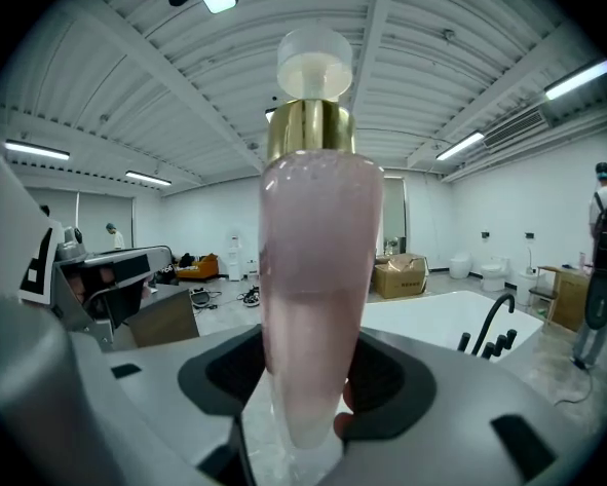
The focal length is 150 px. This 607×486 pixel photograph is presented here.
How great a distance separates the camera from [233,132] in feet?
7.274

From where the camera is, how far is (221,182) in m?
4.105

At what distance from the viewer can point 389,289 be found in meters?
2.299

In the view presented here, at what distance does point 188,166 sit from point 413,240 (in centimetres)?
618.9

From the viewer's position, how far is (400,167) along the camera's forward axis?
11.056 feet

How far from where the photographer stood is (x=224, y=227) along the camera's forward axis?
4.152m

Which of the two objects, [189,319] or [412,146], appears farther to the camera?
[412,146]

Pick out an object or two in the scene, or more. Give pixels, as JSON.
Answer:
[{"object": "pink pump bottle", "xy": [310, 275]}]

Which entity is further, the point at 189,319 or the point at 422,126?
the point at 422,126

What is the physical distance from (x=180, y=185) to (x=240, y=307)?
452.9 cm

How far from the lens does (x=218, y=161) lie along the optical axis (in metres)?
3.237

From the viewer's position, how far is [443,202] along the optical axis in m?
3.474

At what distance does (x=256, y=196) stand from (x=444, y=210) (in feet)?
17.533

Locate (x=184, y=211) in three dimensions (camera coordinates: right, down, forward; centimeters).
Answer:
(-382.7, -106.2, 425.0)

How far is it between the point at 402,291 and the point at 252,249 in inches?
143.29

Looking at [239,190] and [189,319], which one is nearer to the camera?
[189,319]

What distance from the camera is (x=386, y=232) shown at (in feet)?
12.848

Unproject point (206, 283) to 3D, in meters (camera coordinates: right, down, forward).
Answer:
(-2.529, 1.025, 3.591)
